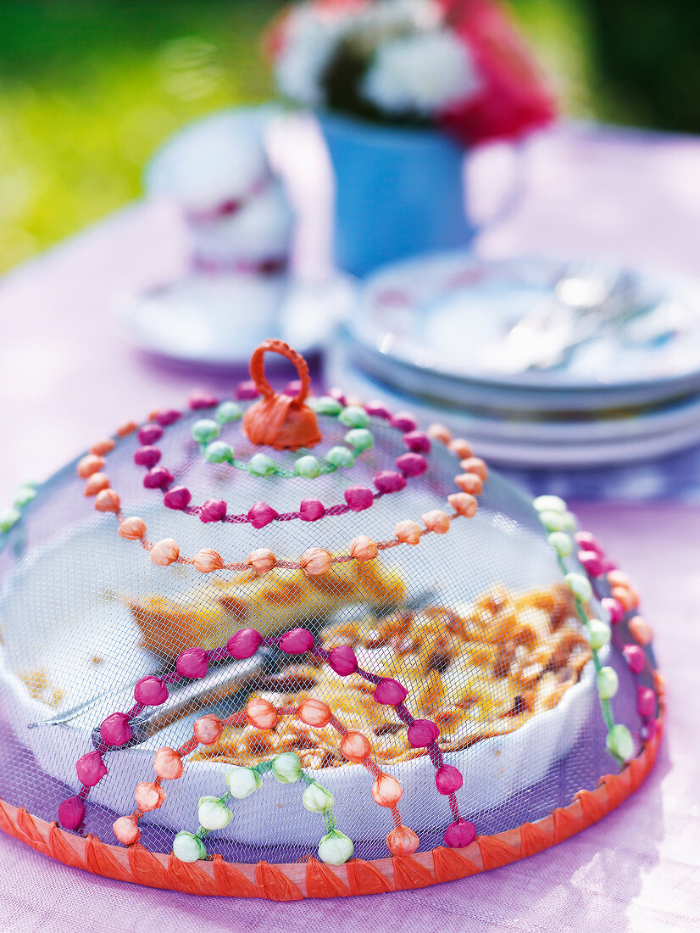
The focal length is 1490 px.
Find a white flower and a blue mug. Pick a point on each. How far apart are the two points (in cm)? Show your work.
White flower: at (420, 74), depth ≈ 87.9 cm
Blue mug: at (397, 194), depth ≈ 92.6 cm
Offset in the image plane ≈ 6.4 cm
Depth offset = 92.6 - 87.9 = 4.7 cm
Distance = √(offset in the image plane² + depth offset²) = √(6.4² + 4.7²) = 7.9 cm
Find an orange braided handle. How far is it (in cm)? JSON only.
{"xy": [280, 409], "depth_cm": 62.0}
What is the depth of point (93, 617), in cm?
59.5
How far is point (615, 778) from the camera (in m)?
0.606
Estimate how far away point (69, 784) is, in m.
0.587
